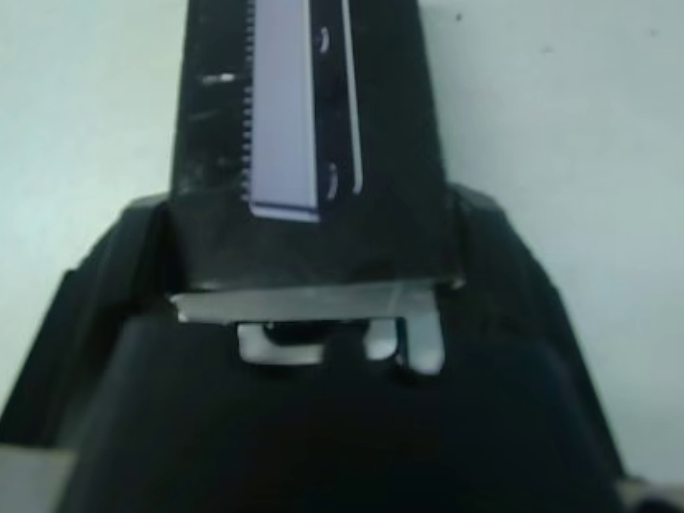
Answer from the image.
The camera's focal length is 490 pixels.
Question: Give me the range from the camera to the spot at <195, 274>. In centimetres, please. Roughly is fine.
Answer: Approx. 9 centimetres.

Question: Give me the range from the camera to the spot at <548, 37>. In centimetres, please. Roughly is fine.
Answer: Approx. 18 centimetres.

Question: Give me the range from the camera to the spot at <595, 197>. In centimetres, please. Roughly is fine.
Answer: Approx. 17 centimetres.

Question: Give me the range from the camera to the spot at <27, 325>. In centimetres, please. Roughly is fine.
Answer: Approx. 16 centimetres.

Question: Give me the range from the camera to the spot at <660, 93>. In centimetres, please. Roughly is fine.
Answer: Approx. 18 centimetres.

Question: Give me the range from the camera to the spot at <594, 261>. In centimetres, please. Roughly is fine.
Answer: Approx. 16 centimetres.

